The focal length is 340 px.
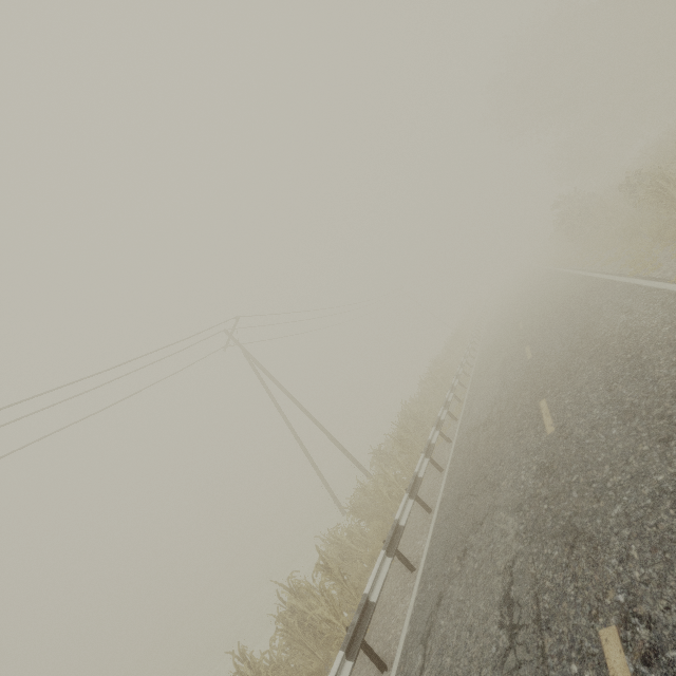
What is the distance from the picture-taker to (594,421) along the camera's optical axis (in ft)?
19.3

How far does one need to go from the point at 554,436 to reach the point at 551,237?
3051 cm

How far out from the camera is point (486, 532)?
5973 millimetres

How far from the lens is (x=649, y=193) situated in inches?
416

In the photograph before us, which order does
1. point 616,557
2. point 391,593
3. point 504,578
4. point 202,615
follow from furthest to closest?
point 202,615 → point 391,593 → point 504,578 → point 616,557

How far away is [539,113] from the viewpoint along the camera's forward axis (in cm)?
3200

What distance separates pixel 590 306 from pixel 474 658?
1078 centimetres

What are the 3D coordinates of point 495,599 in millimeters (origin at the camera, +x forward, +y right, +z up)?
(4578, 2139, -3541)

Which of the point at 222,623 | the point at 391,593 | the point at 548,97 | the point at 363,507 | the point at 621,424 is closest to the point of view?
the point at 621,424

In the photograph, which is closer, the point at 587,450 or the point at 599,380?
the point at 587,450

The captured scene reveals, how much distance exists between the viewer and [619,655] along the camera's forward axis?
9.58 feet

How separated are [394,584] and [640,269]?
451 inches

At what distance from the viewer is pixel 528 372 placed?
10.8 meters

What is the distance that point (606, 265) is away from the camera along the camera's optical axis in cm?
1417

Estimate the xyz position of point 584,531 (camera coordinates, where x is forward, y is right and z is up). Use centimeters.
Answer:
(423, 308, -242)

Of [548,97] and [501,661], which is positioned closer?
[501,661]

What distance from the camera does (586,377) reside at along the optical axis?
24.2 ft

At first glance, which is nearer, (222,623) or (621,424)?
(621,424)

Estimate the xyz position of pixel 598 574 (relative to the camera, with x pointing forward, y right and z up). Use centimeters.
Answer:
(365, 281, -255)
